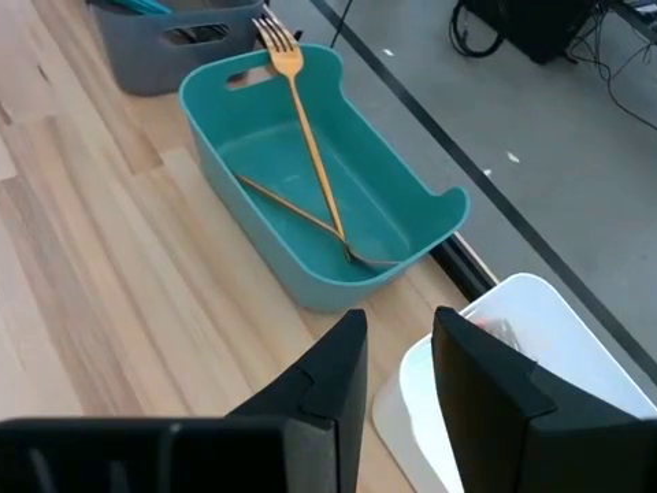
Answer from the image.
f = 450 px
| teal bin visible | yes |
